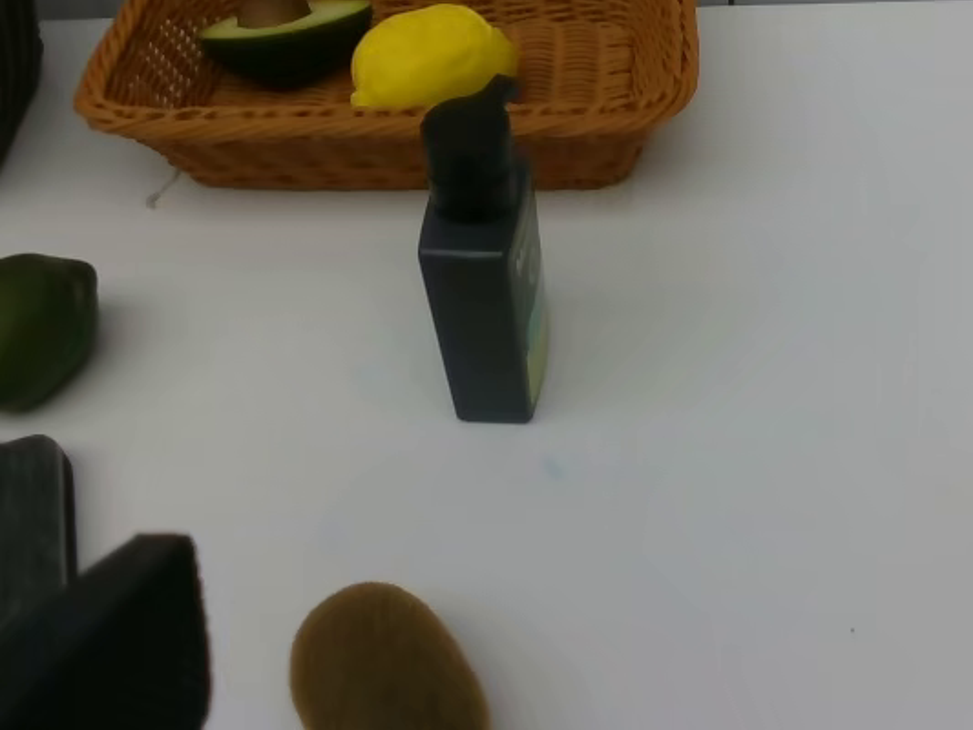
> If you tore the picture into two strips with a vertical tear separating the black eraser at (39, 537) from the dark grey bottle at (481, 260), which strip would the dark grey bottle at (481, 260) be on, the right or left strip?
right
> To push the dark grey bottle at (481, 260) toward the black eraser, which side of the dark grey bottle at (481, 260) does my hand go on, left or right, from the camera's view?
right
